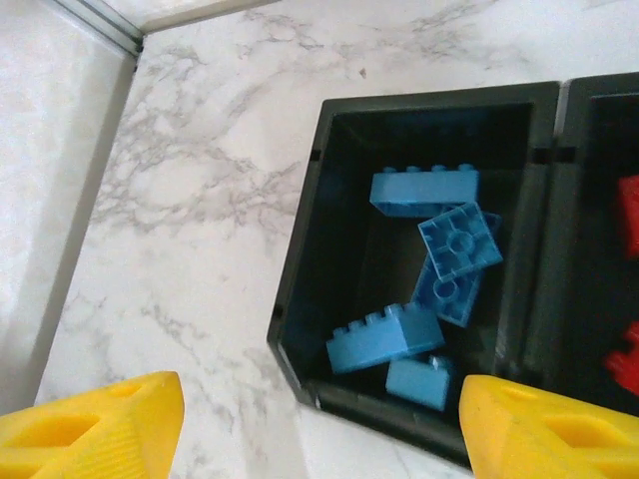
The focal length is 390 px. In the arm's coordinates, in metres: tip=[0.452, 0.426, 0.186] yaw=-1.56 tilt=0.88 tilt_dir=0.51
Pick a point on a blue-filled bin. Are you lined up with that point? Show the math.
Blue-filled bin: pixel (300, 248)
Spot straight below the gripper: (451, 381)
Error right in the picture ≈ -0.062 m
Error up in the picture ≈ 0.068 m
Picture right, in the arm's axes = (cos(yaw), sin(yaw)) = (cos(-1.56), sin(-1.56)) = (0.011, -1.000)
Picture up, in the arm's axes = (-sin(yaw), cos(yaw)) = (1.000, 0.011)
Move = error right * picture right + error up * picture up = -0.062 * (0.011, -1.000) + 0.068 * (1.000, 0.011) = (0.067, 0.063) m
Target = tip + move = (0.452, 0.426) + (0.067, 0.063) = (0.519, 0.489) m
Length of the move = sqrt(0.067^2 + 0.063^2) = 0.092 m
Lined up (within 0.02 m)? 0.092 >= 0.02, so no
